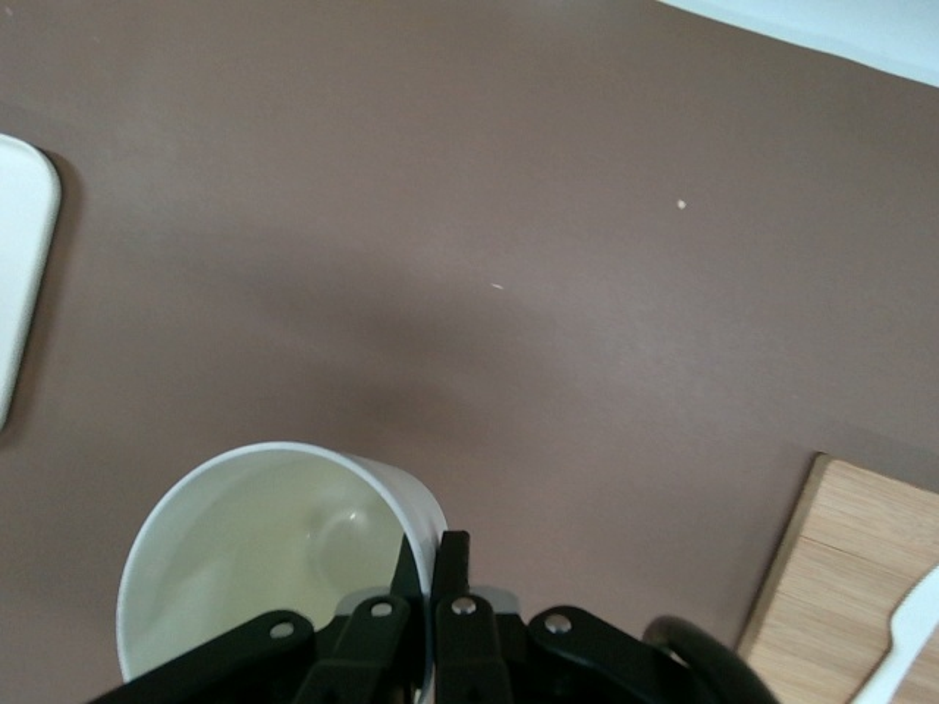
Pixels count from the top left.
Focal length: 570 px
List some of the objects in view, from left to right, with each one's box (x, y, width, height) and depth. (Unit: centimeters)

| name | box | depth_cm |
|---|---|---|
| white plastic tray | [0, 135, 60, 293] | 38.4 |
| wooden cutting board | [739, 456, 200, 248] | 34.2 |
| white plastic knife | [852, 565, 87, 139] | 34.0 |

